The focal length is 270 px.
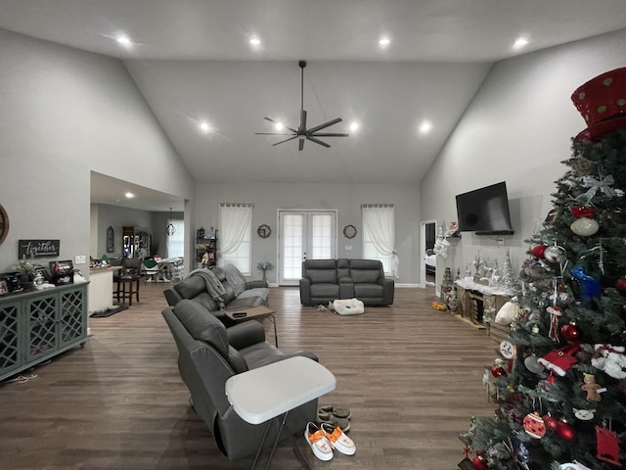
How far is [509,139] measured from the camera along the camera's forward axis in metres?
4.20

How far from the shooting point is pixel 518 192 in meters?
4.01

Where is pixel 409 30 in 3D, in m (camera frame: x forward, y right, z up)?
(3.07, 1.10, 2.33)

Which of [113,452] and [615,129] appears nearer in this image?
[615,129]

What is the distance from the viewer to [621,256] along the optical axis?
1038 mm

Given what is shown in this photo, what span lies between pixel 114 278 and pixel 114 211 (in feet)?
15.7

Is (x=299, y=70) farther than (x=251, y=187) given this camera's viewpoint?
No

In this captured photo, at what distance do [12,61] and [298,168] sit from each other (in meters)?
5.18

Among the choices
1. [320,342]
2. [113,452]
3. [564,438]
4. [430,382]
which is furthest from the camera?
[320,342]

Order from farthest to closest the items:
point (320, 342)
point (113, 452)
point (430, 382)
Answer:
1. point (320, 342)
2. point (430, 382)
3. point (113, 452)

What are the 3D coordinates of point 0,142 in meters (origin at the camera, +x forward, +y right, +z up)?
(2.83, -3.29, 0.97)

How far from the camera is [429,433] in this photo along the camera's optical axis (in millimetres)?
1971

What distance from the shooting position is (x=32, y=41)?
10.1 feet

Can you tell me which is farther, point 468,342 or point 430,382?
point 468,342

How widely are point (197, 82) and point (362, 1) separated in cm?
348

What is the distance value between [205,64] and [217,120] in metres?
1.26

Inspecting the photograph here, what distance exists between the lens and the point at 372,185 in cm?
791

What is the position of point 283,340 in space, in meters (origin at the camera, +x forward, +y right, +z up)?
(3.78, -0.42, -1.48)

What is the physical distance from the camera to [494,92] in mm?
4535

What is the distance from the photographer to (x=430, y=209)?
705cm

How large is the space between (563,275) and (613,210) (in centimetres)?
32

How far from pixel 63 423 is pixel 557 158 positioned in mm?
5717

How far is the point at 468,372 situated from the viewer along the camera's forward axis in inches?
112
